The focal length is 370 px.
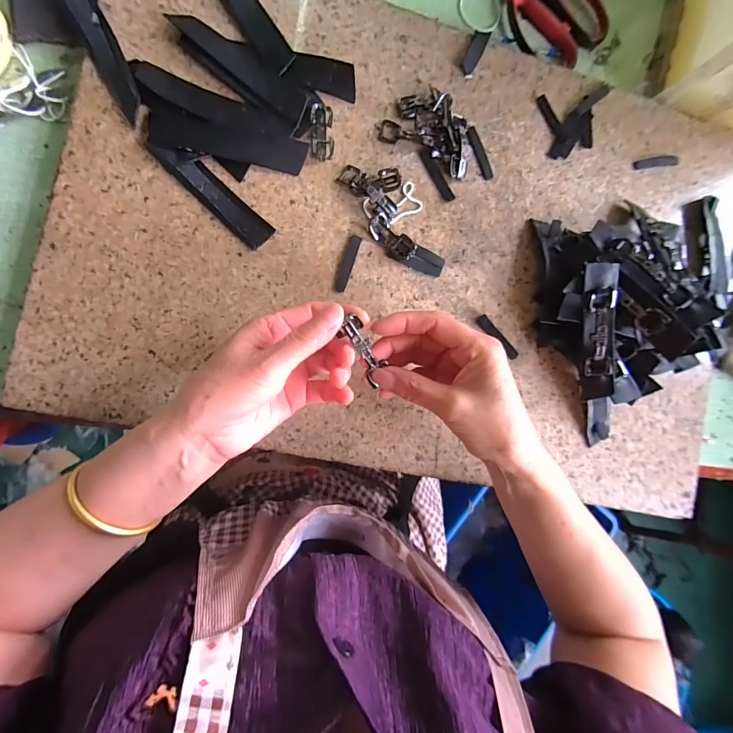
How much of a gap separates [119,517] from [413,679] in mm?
187

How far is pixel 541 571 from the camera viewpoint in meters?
0.30

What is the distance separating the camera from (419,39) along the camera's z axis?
325mm

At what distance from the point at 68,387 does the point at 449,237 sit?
1.055 ft

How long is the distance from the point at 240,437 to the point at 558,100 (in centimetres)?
40.1

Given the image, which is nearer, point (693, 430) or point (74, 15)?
point (74, 15)

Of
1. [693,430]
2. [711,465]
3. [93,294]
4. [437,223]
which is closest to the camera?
[93,294]

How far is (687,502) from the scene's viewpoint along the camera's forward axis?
1.181ft

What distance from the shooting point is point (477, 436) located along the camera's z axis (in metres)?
0.23

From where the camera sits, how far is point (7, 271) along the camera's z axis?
0.29m

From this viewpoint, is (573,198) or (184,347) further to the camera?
(573,198)

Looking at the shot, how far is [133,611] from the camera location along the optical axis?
22.9cm

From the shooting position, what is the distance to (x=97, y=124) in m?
0.28

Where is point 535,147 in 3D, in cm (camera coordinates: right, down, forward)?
(15.4, -19.9, 34.0)

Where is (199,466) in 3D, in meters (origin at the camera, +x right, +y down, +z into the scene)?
(-0.100, 0.060, 0.223)

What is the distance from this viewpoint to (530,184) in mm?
338

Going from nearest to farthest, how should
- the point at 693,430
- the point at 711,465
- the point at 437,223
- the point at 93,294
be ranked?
the point at 93,294 → the point at 437,223 → the point at 693,430 → the point at 711,465

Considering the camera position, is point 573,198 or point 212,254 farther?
point 573,198

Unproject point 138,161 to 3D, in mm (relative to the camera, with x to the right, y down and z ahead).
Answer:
(-175, -157, 286)

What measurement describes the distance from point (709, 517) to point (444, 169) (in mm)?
1629

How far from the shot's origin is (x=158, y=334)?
285mm

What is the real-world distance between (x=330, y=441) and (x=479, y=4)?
17.23 inches

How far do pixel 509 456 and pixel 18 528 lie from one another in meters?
0.29
